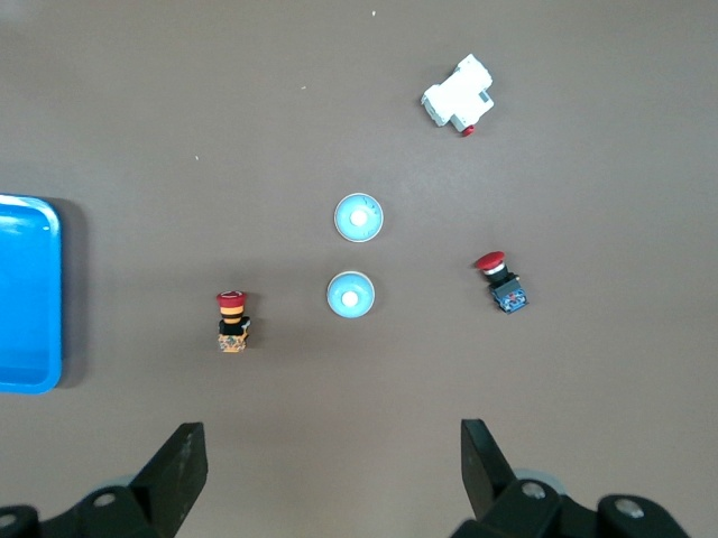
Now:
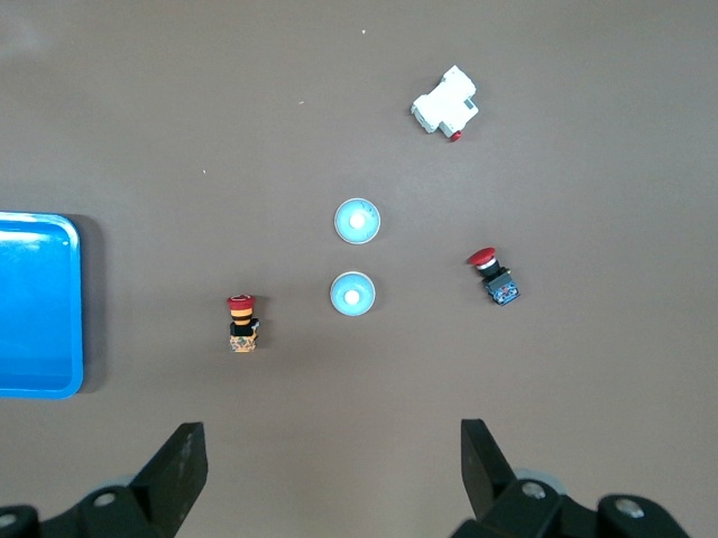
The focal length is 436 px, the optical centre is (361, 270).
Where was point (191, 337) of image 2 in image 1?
[177, 334]
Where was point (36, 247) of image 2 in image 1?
[14, 231]
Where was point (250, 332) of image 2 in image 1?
[240, 331]
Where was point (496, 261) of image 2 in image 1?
[504, 267]
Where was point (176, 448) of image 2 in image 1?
on the gripper
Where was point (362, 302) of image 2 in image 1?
[361, 304]
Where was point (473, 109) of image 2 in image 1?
[488, 102]
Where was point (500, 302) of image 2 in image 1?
[507, 309]
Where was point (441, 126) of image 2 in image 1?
[453, 119]
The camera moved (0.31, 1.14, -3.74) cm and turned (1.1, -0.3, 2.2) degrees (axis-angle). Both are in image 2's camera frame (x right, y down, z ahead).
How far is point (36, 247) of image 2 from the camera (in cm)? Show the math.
Match in image 1: (14, 231)
Lens distortion: small
Without the rotation = (14, 231) rotated by (-1.1, 0.3, -2.2) degrees = (17, 253)
Disparity in x = 17 - 36 = -19 px
Pixels from centre = 17 - 361 = -344 px
Depth = (focal length × move right - pixels from centre × move ahead) / disparity = (436 × 0.31 - (-344) × (-3.74)) / (-19) = (135.16 - 1286.56) / (-19) = -1151.4 / (-19) = 60.6 cm
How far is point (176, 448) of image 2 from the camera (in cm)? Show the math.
Match in image 1: it moves with the camera, so can't triangulate
Depth ≈ 12.8 cm
